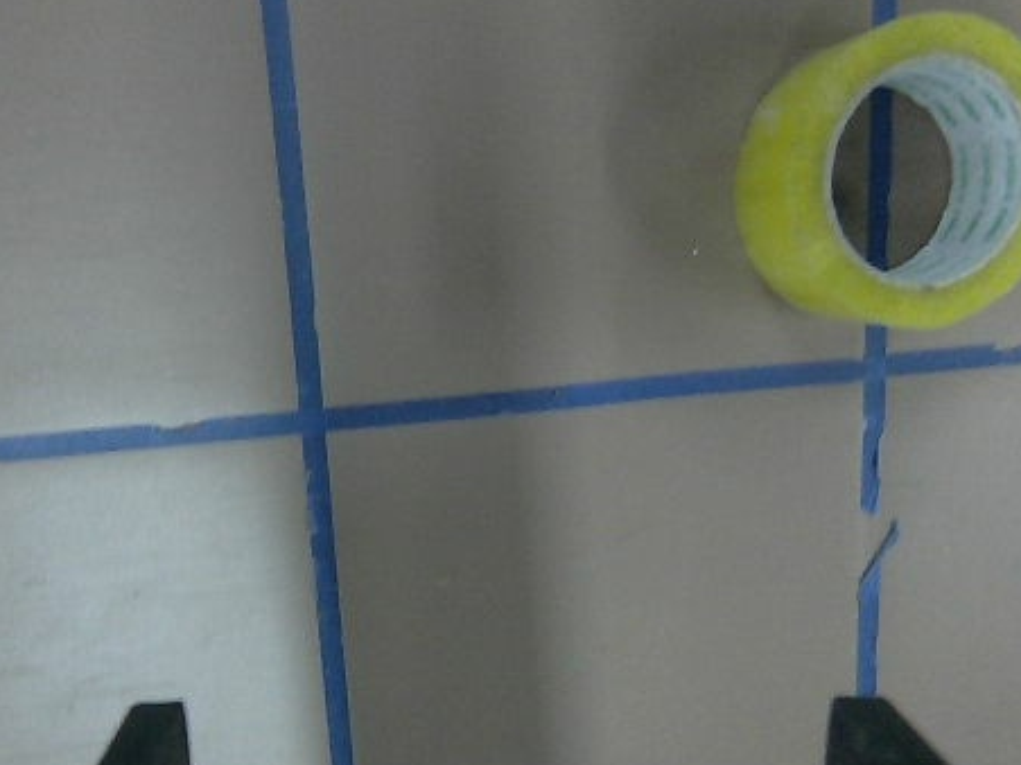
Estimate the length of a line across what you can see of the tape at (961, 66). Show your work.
True span ~ 10.9 cm
Edge pixels: (903, 19), (903, 326)
Apparent span = 326 - 19 = 307 px
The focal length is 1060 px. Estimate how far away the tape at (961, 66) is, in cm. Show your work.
Depth = focal length * true span / apparent span = 1060 * 10.9 / 307 = 37.6 cm
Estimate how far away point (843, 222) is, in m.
0.440
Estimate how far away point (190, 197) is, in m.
0.408
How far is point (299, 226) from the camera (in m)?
0.414
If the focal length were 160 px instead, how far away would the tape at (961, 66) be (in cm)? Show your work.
Depth = focal length * true span / apparent span = 160 * 10.9 / 307 = 5.7 cm
